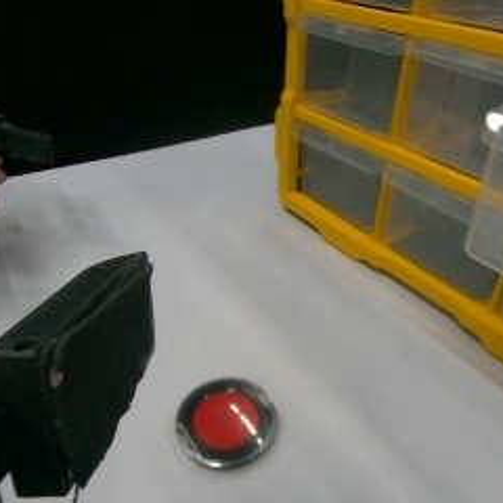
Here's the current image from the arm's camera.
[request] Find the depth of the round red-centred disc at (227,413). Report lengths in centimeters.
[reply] It's roughly 28.5 centimeters from the lens.
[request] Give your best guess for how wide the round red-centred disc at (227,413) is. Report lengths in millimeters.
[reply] Just about 40 millimeters.
